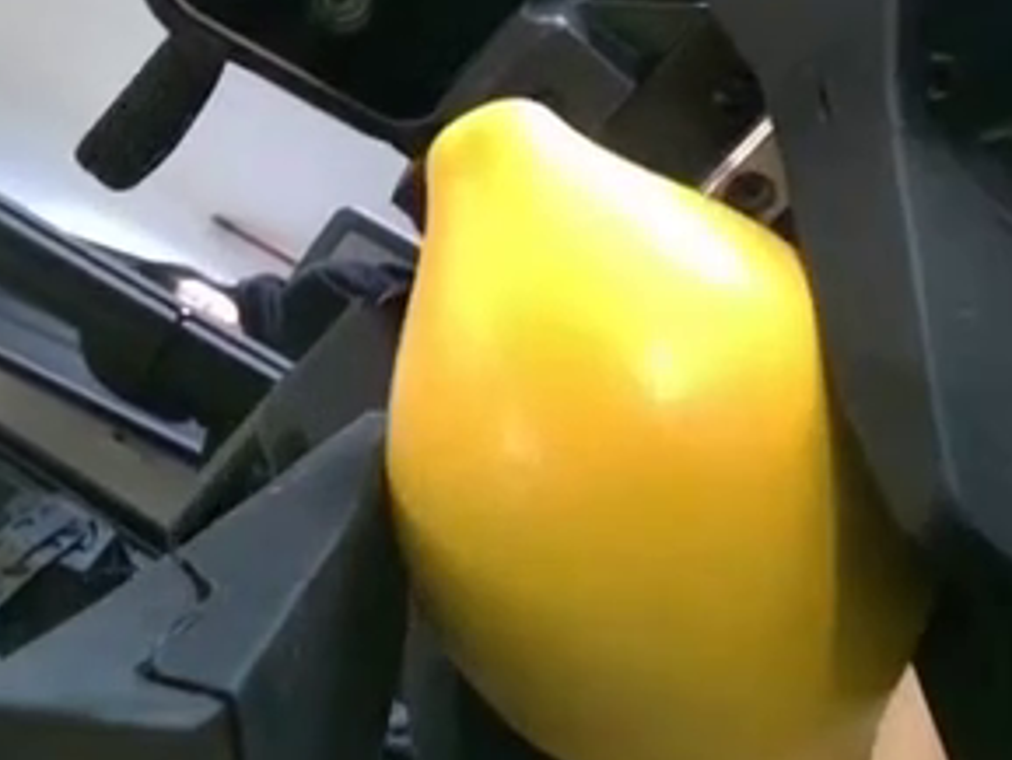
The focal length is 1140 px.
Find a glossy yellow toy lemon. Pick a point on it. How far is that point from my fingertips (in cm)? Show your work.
Where the fingertips would meet: at (664, 447), depth ≈ 10.9 cm
Glossy yellow toy lemon: at (660, 569), depth ≈ 8.2 cm
Forward = object depth - fingertip depth = 8.2 - 10.9 = -2.7 cm
Right of the fingertips ≈ -0.3 cm
Down from the fingertips ≈ 0.4 cm
Total distance = √(forward² + right² + down²) = √((-2.7)² + (-0.3)² + 0.4²) = 2.7 cm
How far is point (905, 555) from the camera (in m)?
0.09
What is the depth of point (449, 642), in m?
0.09
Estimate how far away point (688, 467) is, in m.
0.08
